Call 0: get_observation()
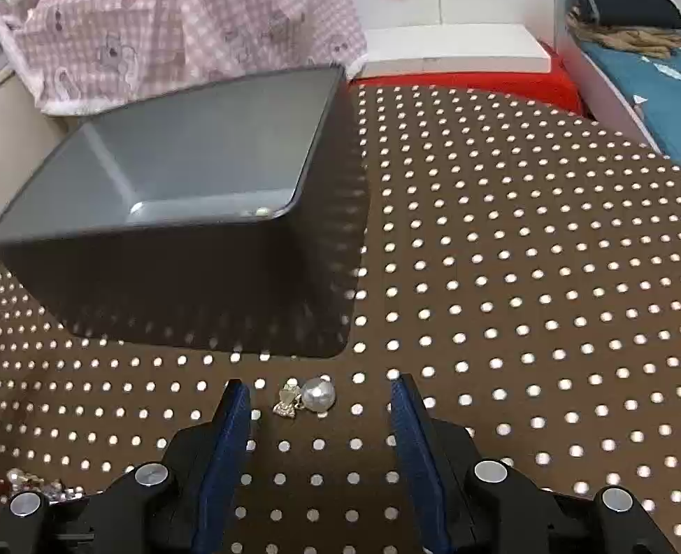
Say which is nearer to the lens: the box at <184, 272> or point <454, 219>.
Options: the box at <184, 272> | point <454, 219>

the box at <184, 272>

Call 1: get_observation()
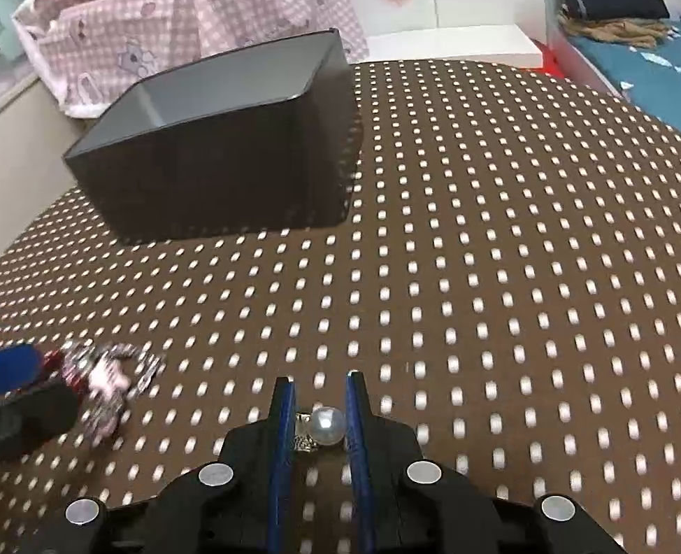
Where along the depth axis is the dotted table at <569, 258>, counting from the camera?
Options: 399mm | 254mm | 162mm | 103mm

162mm

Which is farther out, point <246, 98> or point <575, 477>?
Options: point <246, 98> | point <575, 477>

point <246, 98>

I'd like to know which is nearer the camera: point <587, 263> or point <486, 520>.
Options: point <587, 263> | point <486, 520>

point <486, 520>

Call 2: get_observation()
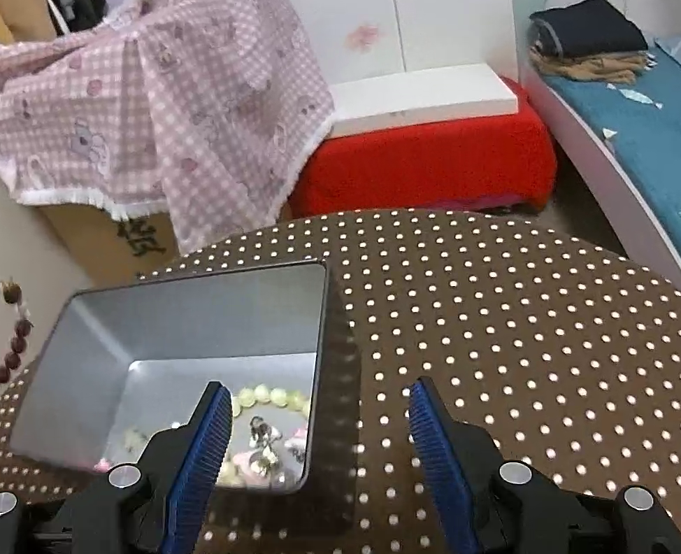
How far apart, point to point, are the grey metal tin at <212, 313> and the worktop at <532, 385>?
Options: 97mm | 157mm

157mm

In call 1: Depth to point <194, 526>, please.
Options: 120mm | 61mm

61mm

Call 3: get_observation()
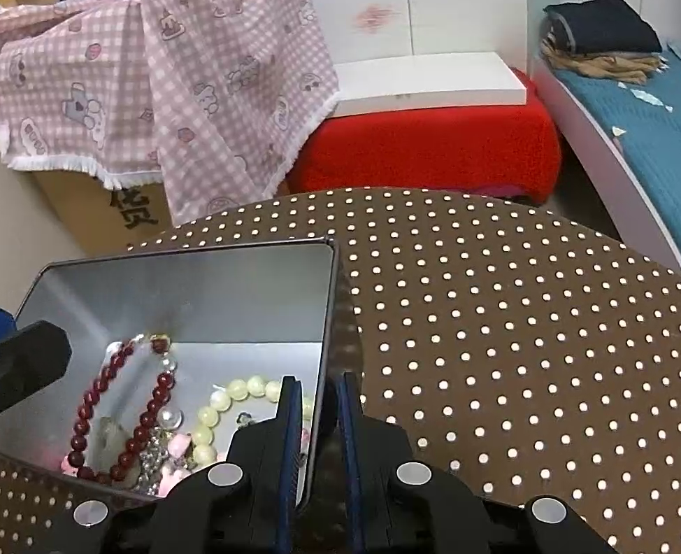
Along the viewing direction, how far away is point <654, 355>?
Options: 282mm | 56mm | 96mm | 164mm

164mm

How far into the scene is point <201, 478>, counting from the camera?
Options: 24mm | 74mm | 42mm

74mm

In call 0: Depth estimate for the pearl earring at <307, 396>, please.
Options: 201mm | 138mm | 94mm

138mm

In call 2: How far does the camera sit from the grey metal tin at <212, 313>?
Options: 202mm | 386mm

202mm

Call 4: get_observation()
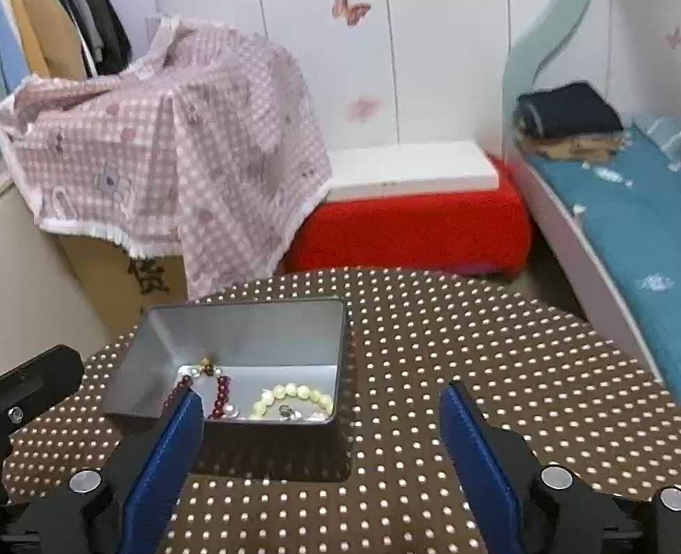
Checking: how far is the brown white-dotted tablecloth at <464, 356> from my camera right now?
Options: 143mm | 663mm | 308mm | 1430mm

308mm

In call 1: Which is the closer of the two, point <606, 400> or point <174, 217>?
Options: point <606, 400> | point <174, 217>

point <606, 400>

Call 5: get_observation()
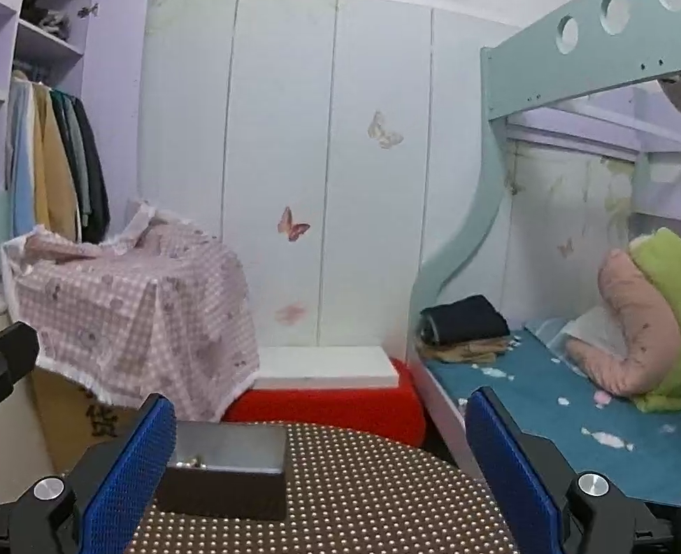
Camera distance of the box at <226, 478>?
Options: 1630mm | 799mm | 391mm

391mm

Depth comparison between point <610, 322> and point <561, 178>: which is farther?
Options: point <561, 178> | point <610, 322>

point <561, 178>

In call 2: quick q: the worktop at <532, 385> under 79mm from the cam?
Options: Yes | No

No

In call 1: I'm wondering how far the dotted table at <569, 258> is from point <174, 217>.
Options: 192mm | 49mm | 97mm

192mm

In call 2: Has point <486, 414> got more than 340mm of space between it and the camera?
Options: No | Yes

No

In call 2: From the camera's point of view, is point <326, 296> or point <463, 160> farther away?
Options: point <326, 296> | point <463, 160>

point <463, 160>

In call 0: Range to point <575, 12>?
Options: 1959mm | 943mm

943mm

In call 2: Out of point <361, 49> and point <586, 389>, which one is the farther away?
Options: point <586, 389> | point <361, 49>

point <361, 49>

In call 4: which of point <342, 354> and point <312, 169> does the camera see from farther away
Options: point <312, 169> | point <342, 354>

point <312, 169>

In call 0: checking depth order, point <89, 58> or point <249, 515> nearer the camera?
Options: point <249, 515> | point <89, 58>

point <249, 515>

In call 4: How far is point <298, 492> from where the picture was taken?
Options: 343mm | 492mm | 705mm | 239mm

239mm

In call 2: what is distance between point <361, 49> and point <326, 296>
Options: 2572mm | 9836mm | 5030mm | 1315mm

1315mm

